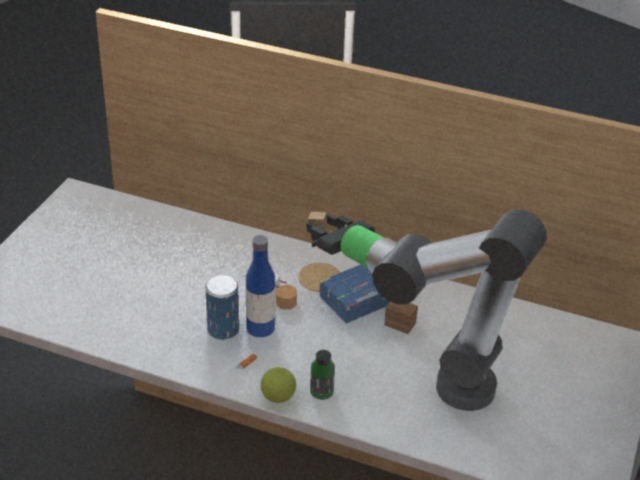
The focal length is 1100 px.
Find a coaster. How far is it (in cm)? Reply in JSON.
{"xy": [315, 275], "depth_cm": 240.8}
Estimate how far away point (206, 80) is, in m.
2.615
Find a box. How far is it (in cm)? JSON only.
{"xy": [352, 293], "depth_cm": 230.2}
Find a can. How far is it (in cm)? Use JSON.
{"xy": [222, 307], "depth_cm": 218.6}
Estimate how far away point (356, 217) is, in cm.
268.7
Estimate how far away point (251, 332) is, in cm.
225.3
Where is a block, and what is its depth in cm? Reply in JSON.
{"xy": [401, 317], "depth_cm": 225.6}
